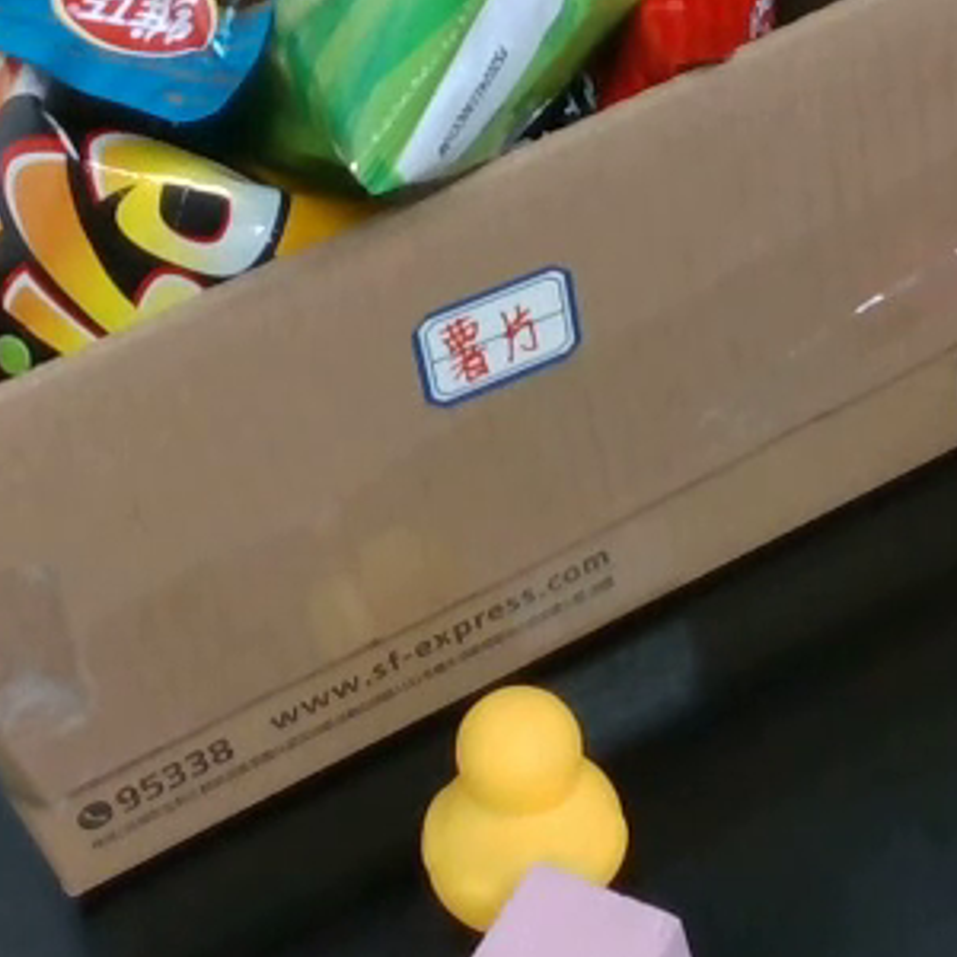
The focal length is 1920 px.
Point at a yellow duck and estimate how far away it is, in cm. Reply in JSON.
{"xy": [521, 805], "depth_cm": 43.8}
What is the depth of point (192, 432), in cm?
40.6
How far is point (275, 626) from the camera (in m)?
0.451
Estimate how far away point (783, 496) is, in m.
0.512
